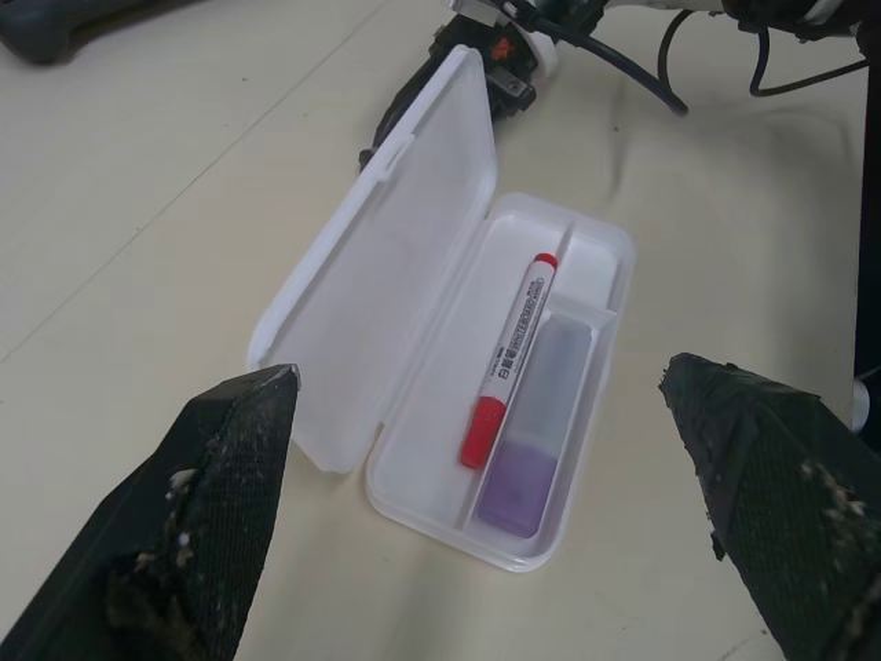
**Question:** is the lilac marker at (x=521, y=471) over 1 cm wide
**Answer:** yes

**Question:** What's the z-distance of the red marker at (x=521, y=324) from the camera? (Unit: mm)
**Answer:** It's about 275 mm away.

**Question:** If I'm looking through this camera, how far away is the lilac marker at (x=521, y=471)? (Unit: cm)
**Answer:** It's 23.3 cm away.

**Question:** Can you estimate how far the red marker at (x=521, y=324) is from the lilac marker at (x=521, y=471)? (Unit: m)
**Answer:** approx 0.077 m

